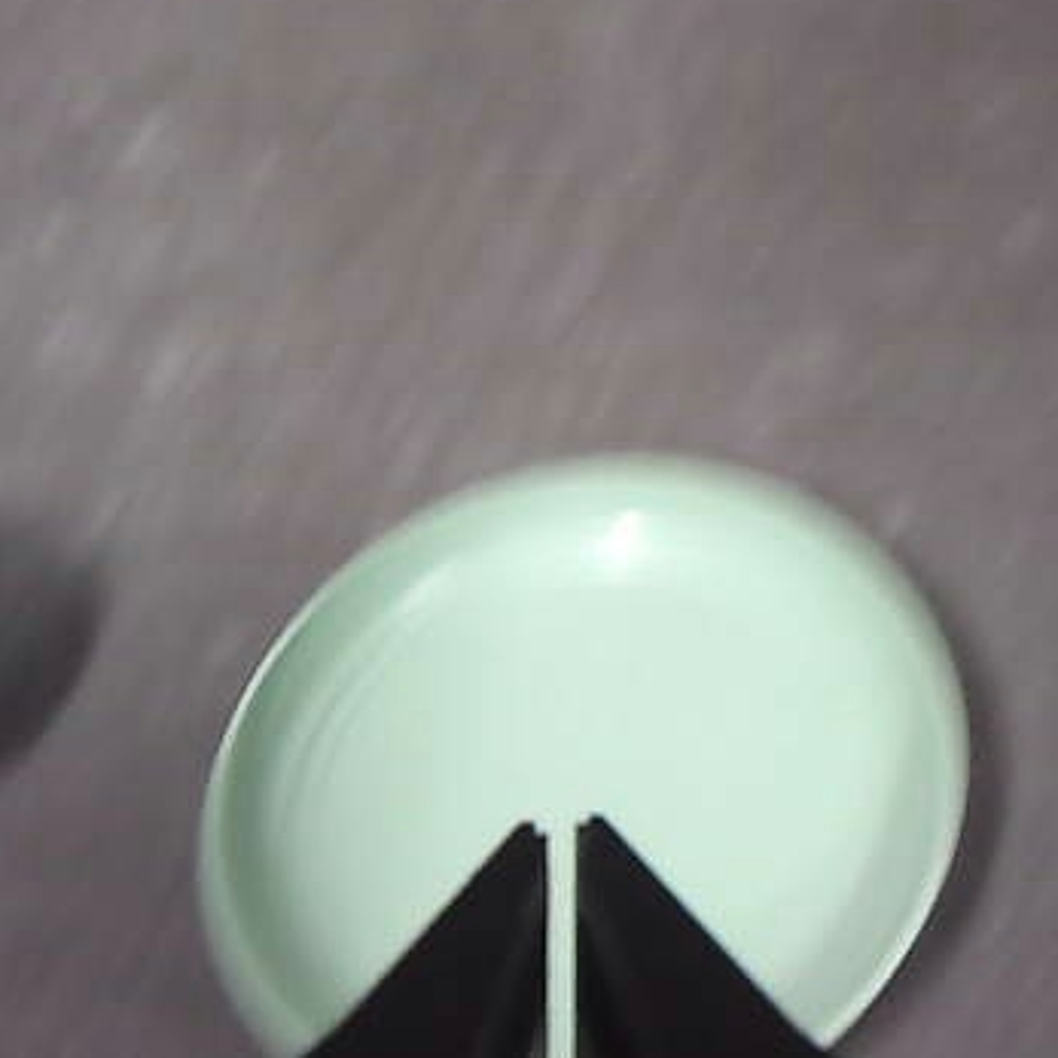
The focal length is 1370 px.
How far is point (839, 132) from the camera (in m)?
0.53
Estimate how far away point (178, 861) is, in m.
0.40
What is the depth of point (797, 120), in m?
0.55
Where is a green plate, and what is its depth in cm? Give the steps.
Position in the image: (647, 644)
Endpoints: (216, 764), (963, 743)
Size in pixels = sqrt((963 - 216)^2 + (764 - 743)^2) = 747 px
Physical size ≈ 20.1 cm
Depth = focal length * physical size / size in pixels = 1370 * 20.1 / 747 = 36.9 cm
